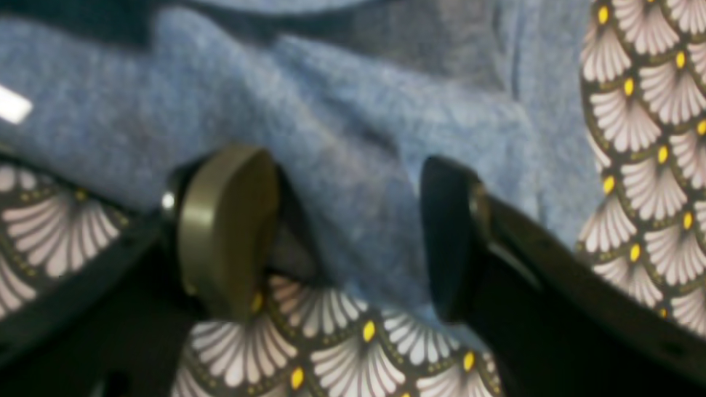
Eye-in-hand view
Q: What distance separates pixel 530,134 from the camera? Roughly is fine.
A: 0.14 m
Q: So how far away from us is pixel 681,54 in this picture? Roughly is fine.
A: 0.17 m
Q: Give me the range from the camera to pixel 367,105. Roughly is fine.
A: 0.12 m
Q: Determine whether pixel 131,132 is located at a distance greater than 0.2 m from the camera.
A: nope
